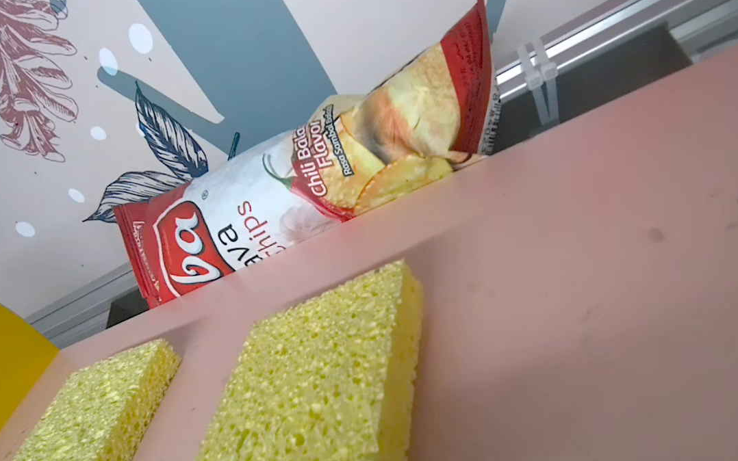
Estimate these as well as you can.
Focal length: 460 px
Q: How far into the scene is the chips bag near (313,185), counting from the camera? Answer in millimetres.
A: It's about 244 mm away.
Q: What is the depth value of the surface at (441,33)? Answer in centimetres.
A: Roughly 31.5 cm from the viewpoint.
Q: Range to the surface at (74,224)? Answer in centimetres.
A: Estimated at 40.5 cm.
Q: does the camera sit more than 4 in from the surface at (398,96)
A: yes
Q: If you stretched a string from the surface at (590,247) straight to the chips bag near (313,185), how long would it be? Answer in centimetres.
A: Close to 13.7 cm.
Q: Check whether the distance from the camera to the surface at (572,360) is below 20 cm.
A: yes
